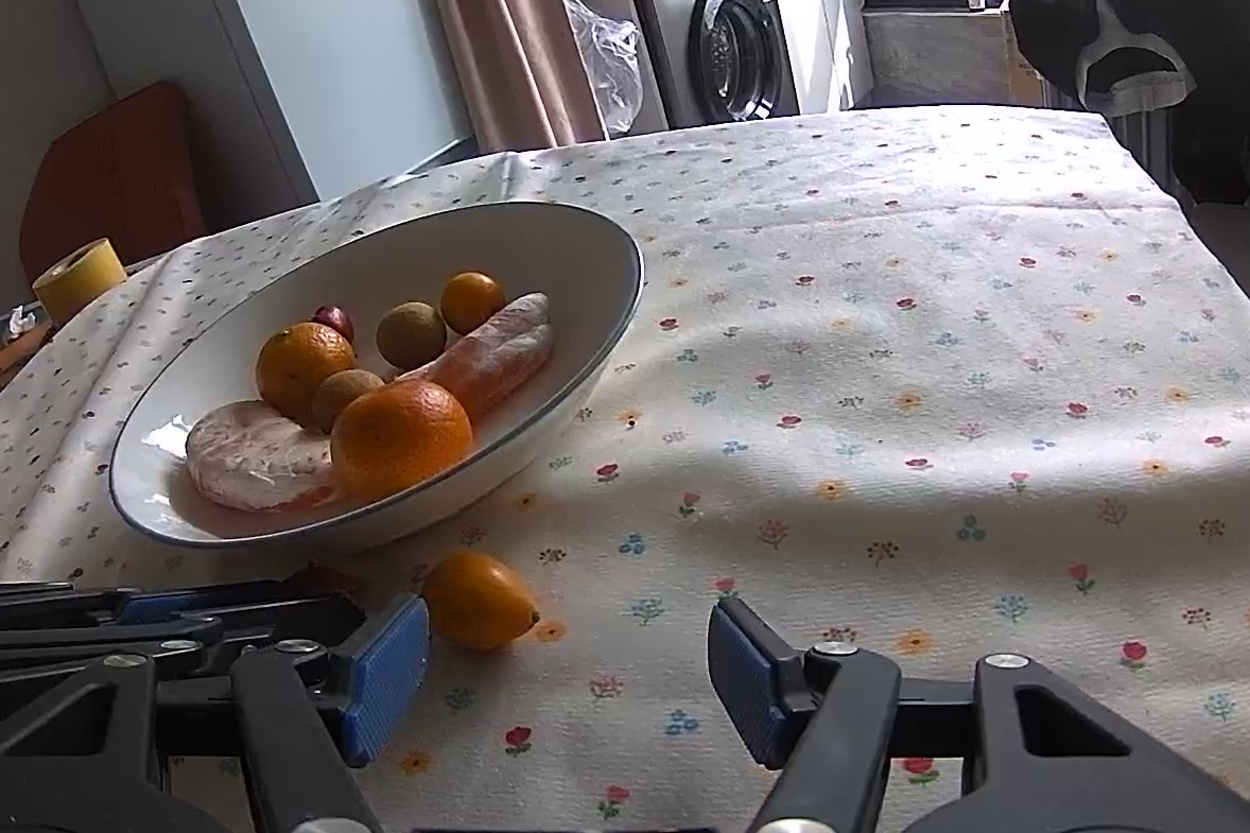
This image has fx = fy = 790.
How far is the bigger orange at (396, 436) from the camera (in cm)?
23.2
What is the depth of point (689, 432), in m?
0.236
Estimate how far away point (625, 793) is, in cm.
15.3
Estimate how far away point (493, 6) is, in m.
1.132
